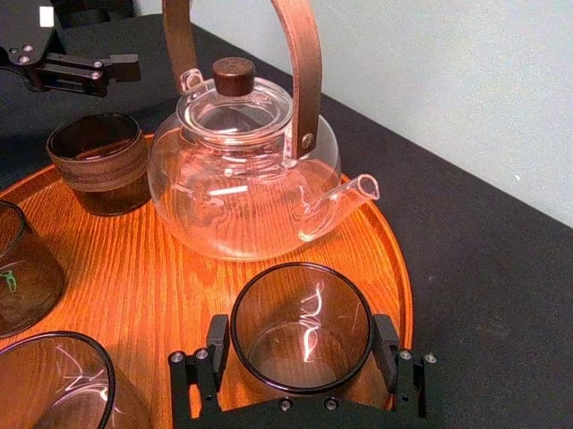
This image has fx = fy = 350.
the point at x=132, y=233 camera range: 28.2 centimetres.
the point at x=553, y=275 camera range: 25.6 centimetres.
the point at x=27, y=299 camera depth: 21.6 centimetres.
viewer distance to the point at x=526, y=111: 28.4 centimetres.
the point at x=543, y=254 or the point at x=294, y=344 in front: The point at x=294, y=344.
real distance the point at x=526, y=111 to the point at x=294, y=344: 26.2 centimetres.
